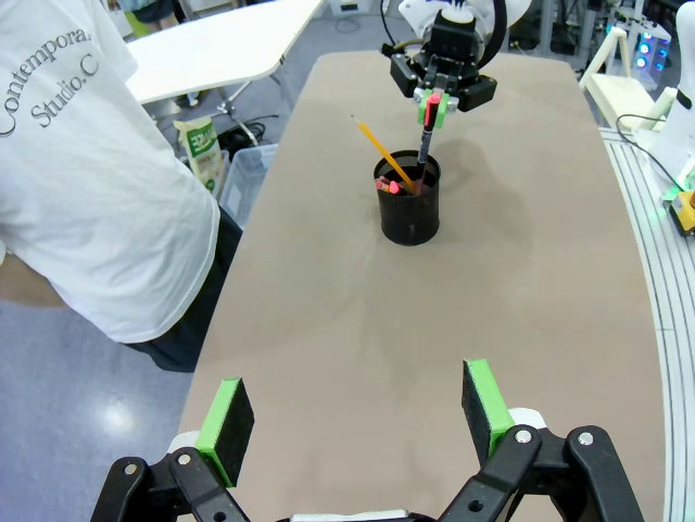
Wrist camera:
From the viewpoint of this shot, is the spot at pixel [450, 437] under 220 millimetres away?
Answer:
No
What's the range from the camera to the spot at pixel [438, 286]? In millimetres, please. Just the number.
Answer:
492
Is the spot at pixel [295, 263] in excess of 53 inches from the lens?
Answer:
No
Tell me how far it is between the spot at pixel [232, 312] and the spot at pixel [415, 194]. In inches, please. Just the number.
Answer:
11.3
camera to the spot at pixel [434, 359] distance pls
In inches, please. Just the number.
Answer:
17.5
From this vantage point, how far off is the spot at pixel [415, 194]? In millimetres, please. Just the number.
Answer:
482
